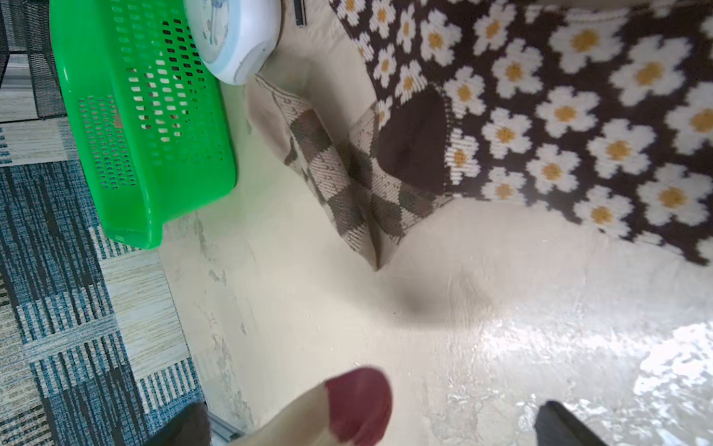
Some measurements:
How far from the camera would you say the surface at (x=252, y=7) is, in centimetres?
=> 24.6 cm.
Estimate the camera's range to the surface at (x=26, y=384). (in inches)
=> 26.8 in.
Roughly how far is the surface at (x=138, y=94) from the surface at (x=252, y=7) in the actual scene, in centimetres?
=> 12.3 cm.
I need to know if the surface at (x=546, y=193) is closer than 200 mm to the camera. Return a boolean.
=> True
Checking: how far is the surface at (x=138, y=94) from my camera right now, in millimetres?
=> 294 mm.
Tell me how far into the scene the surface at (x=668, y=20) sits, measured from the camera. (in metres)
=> 0.102 m.
